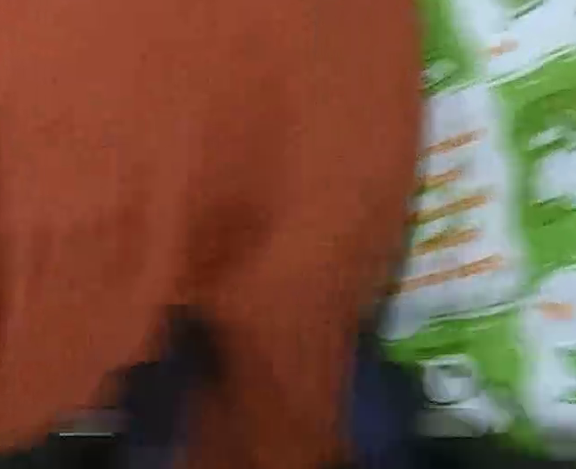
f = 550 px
What's the camera depth reading for point 370,11? Answer: 13.7 cm
Find the depth of point 522,25. Answer: 11.5 cm
Find the difference in distance from the camera, point 289,206 versus point 559,146. Answer: 3.1 cm
farther from camera: point 326,140 or point 179,35? Answer: point 179,35
What's the range from the camera to point 462,136? Answer: 12.3 cm
